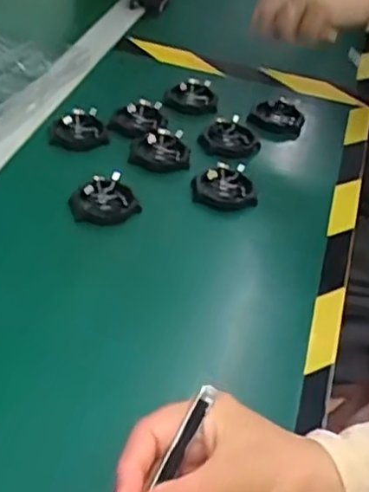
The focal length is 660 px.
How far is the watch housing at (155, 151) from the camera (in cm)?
60.3
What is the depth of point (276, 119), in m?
0.66
